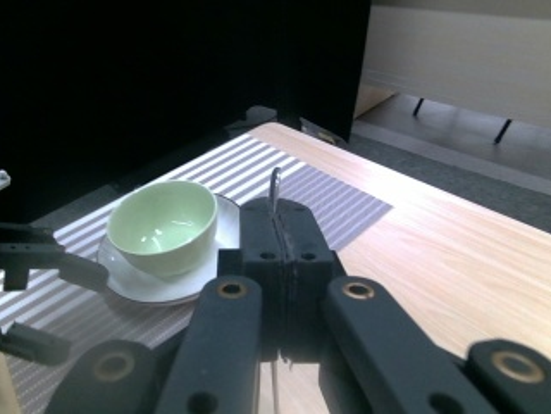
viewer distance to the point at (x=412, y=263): 42.1 cm.
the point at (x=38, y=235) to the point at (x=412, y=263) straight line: 36.9 cm.
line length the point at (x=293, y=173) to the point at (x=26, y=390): 41.6 cm.
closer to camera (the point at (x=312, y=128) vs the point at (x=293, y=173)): The point at (x=293, y=173).
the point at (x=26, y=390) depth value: 32.5 cm.
